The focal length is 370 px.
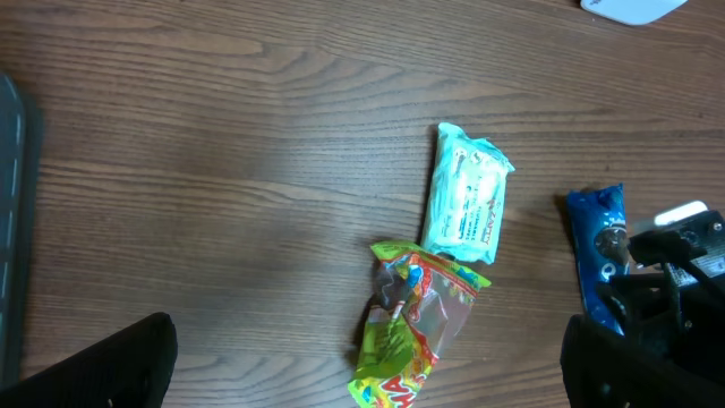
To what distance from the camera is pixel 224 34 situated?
318 mm

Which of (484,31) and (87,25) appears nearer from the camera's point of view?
(87,25)

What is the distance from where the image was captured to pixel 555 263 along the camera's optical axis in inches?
15.63

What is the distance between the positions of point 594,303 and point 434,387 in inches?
7.53

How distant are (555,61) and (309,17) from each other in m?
0.26

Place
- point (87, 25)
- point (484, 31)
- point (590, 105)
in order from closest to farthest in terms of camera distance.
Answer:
point (87, 25) → point (484, 31) → point (590, 105)

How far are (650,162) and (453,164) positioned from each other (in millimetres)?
256

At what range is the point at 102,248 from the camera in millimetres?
310

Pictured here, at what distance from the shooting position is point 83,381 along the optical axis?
0.07 m

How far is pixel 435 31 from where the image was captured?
0.35m

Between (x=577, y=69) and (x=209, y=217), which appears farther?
(x=577, y=69)

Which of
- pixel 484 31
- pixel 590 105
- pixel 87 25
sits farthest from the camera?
pixel 590 105

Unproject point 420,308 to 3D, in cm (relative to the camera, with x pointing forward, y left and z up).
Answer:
(30.5, -4.7, -8.6)

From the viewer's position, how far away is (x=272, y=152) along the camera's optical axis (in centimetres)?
33.2

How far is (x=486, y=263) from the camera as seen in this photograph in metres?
0.38

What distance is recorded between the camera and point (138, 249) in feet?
1.03

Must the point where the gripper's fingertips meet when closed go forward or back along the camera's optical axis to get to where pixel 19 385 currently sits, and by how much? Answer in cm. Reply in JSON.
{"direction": "back", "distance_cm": 3.3}

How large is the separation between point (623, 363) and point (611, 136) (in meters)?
0.41

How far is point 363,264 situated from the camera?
0.35 meters

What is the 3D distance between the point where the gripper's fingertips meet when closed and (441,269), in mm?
232

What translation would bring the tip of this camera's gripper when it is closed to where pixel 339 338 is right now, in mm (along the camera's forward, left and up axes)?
(259, 23, -95)

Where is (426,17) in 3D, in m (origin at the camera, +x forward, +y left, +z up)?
(0.352, -0.060, 0.181)

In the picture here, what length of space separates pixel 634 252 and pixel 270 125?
31.0cm

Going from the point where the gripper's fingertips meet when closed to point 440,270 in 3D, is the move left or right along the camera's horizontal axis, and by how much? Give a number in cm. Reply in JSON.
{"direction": "right", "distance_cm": 6.6}

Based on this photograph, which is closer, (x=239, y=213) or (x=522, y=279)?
(x=239, y=213)

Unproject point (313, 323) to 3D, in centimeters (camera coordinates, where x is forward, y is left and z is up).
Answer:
(34.9, 4.8, -11.2)

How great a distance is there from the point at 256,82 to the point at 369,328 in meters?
0.24
